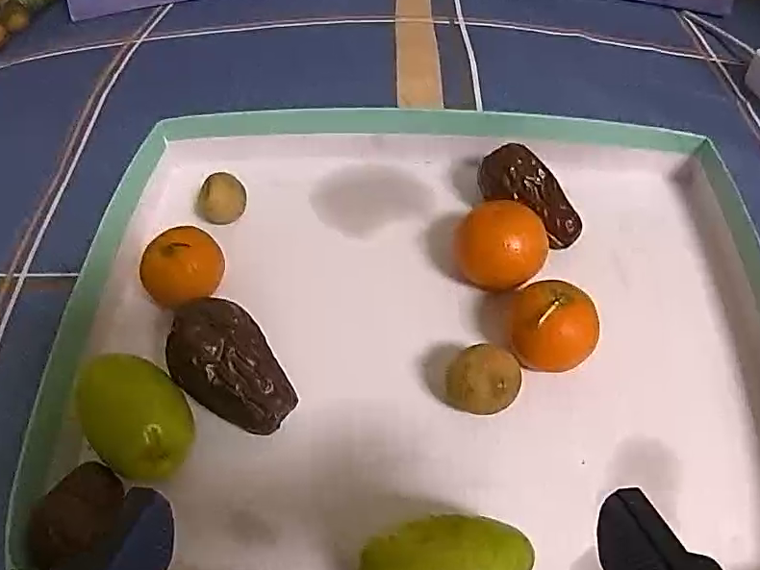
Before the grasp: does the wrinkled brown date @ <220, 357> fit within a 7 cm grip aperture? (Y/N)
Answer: Y.
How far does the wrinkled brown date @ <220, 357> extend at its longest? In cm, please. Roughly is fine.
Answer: I'd put the wrinkled brown date @ <220, 357> at 5 cm.
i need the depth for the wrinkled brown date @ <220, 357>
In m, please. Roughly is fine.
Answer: That's 0.20 m.
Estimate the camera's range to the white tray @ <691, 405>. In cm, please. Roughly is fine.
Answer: The camera is 21 cm from the white tray @ <691, 405>.
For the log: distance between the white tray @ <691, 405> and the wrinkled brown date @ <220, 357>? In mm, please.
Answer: Roughly 182 mm.
